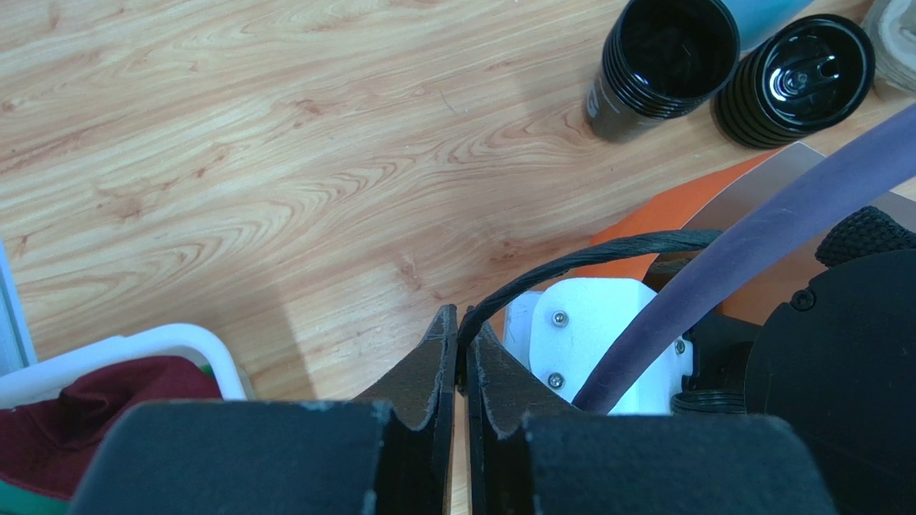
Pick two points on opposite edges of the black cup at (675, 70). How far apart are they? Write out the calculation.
Actual size ≈ 9.3 cm
Opposite edges: (597, 70), (734, 70)
Apparent size = 734 − 597 = 137 px
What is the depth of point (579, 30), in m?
0.451
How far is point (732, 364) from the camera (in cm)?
17.6
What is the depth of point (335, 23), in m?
0.439
